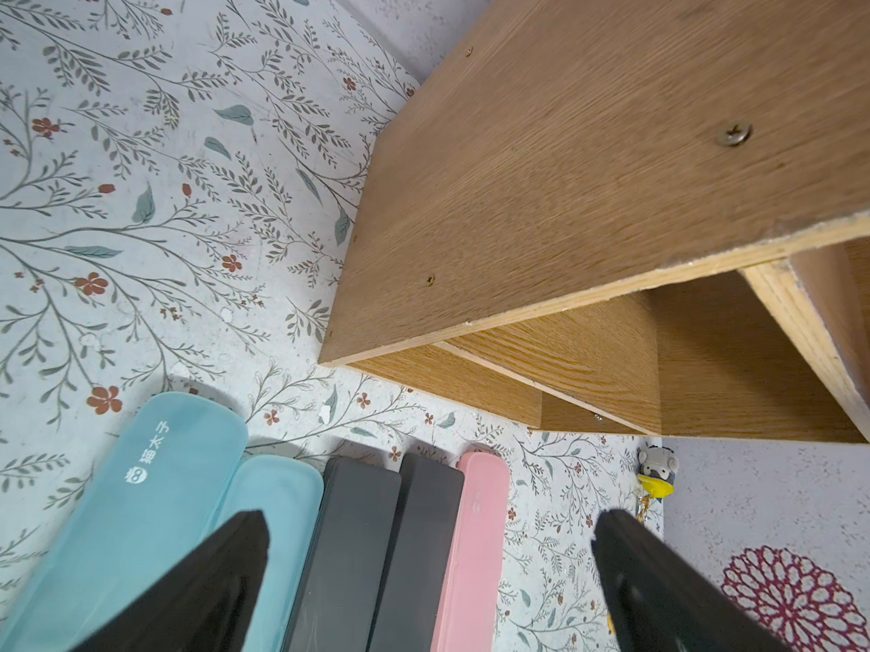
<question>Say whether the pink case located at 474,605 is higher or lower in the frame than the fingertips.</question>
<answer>lower</answer>
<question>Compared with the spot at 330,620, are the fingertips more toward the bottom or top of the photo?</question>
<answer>top</answer>
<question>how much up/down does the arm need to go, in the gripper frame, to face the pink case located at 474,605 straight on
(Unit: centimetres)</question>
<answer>35.1 cm down</answer>
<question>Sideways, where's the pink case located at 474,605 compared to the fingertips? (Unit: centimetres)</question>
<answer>3.8 cm to the right</answer>
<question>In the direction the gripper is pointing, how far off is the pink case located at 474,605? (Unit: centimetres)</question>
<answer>16.3 cm</answer>
